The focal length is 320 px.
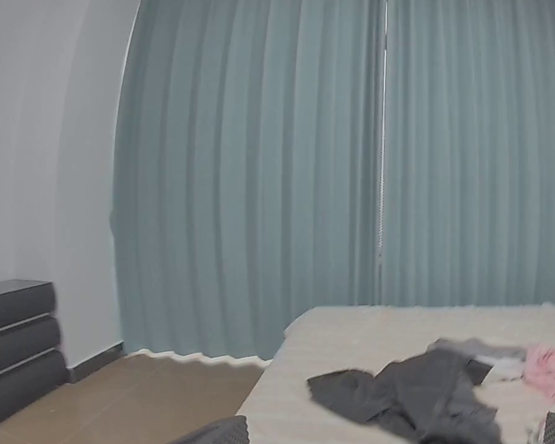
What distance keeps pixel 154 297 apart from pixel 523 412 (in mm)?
2022

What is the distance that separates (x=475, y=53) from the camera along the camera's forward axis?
1559mm

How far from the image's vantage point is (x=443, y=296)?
156.1 centimetres

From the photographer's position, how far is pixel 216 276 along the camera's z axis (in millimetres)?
1927

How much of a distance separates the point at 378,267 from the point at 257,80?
127.7 centimetres

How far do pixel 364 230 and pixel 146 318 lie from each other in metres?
1.473

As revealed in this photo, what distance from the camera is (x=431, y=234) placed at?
1.602 meters

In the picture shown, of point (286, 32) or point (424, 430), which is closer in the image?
point (424, 430)

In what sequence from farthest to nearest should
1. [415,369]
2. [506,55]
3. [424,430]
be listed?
[506,55] > [415,369] > [424,430]

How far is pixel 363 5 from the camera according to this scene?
68.03 inches

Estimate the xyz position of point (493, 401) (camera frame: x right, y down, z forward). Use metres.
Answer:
(0.441, 0.390, 0.506)

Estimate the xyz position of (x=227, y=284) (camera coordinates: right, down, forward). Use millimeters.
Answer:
(-295, 351, 1886)

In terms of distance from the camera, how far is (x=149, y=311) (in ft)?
6.665

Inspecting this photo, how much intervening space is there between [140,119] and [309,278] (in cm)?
143.8

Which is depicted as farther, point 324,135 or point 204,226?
point 204,226

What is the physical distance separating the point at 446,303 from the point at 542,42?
71.92 inches

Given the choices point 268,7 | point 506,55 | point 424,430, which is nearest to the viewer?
point 424,430

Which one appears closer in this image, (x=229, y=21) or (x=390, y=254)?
(x=390, y=254)

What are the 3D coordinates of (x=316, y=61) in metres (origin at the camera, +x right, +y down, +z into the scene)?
(0.176, -0.925, 1.780)

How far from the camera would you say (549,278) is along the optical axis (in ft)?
4.602

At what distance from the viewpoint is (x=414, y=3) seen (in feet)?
5.441

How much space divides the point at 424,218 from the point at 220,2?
74.08 inches

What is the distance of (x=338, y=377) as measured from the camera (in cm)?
67.8
